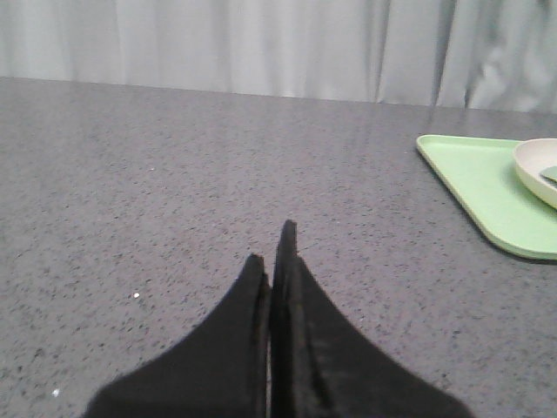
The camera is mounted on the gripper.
<question>Determine whether the spot at pixel <188, 357> is located at a distance greater than 0.12 m from the camera. (yes/no)</question>
<answer>No.</answer>
<question>Tell me the distance from the camera to the spot at pixel <499, 198>. [m]</question>
<answer>0.460</answer>
<question>Determine the distance from the spot at pixel <399, 303> to the spot at pixel <393, 29>. [m]</question>
<answer>0.536</answer>
